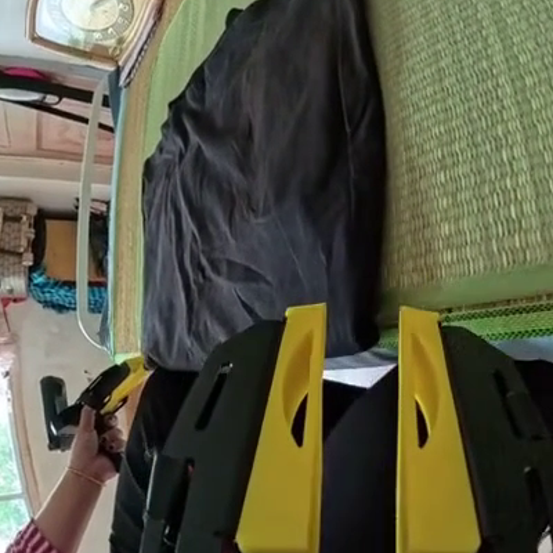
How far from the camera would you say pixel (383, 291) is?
29.8 cm
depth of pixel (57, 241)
315.0 cm
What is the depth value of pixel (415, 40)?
30.0 cm
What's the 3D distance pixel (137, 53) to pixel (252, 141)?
121.3 cm
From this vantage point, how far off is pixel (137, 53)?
137.3 cm
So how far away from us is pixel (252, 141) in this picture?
52.1 cm
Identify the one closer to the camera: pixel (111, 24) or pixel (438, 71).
pixel (438, 71)
